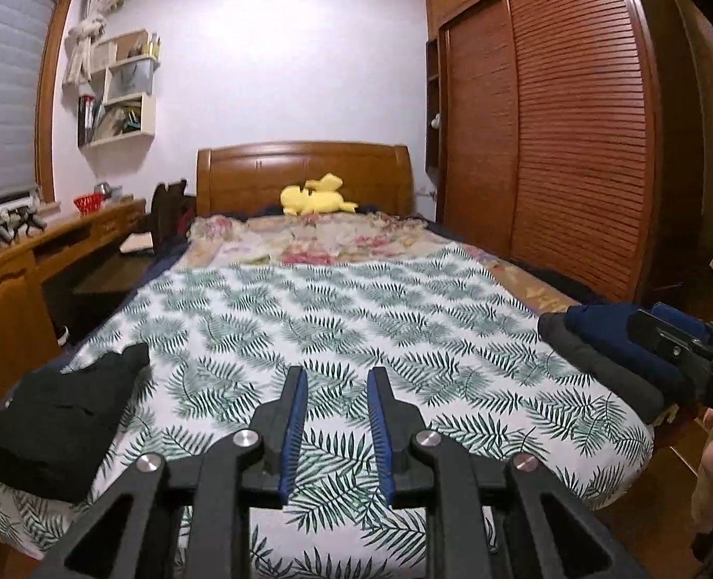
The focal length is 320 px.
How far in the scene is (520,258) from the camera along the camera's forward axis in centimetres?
128.5

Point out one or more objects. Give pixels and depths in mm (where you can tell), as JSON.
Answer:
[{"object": "leaf-print sheet", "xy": [289, 312], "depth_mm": 842}, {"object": "loosely bunched black garment", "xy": [53, 417]}, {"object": "headboard", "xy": [305, 170], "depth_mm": 2028}, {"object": "yellow plush toy", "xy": [316, 197], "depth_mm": 1926}, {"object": "bed", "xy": [526, 401], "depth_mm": 489}]

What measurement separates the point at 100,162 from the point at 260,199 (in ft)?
4.41

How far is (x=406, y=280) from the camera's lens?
41.69 inches

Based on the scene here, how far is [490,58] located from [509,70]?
0.651 ft

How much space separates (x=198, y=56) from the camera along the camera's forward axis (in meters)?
1.62

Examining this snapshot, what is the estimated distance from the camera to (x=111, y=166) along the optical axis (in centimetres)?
173.3

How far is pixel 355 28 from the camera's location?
5.908 ft

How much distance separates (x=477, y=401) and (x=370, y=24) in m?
2.52

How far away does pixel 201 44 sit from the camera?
1.59 meters

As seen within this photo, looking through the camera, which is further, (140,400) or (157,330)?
(157,330)

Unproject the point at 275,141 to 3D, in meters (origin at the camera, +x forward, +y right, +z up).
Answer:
(2.006, -0.544, 1.020)

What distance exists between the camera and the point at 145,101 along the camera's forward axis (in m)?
1.50

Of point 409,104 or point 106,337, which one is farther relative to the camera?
point 409,104

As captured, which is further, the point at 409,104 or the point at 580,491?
the point at 409,104

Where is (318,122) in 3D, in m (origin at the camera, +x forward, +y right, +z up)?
(2.028, -0.251, 1.164)

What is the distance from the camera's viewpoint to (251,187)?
77.37 inches

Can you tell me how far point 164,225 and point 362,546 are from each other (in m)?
1.56
